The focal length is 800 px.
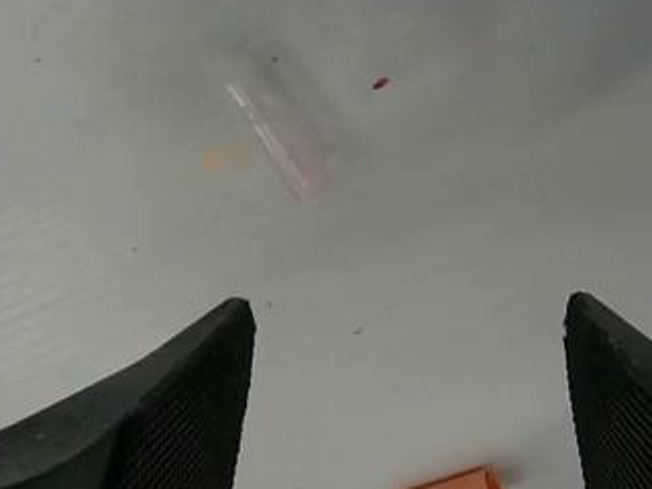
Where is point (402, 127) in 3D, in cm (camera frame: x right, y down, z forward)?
(1.6, -2.5, 16.7)

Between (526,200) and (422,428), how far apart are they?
104 mm

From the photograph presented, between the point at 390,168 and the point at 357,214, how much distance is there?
1.6 centimetres

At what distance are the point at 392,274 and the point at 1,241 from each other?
9.1 centimetres

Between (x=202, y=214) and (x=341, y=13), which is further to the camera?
(x=202, y=214)

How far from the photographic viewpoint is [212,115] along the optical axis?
16.3 centimetres

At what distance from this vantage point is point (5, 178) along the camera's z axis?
0.569ft

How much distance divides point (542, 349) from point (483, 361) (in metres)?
0.018

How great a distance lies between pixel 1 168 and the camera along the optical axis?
6.75 inches

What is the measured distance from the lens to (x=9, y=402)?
236 millimetres

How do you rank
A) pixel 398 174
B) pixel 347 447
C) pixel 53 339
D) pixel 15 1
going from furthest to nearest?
1. pixel 347 447
2. pixel 53 339
3. pixel 398 174
4. pixel 15 1

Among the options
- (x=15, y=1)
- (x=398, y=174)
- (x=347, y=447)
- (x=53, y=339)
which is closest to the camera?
(x=15, y=1)

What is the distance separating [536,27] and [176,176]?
3.22 inches

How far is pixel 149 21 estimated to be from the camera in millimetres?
147

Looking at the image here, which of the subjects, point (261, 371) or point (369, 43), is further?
point (261, 371)

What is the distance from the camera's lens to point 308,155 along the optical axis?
0.565 feet

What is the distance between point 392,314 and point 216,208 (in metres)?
0.059

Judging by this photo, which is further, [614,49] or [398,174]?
[398,174]

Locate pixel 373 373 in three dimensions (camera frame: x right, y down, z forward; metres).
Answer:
(0.014, 0.038, 0.236)

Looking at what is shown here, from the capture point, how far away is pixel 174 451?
10.6 centimetres

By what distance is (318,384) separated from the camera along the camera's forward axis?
0.780 feet

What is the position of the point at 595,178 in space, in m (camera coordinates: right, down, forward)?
(0.063, -0.015, 0.180)

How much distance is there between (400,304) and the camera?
8.35 inches
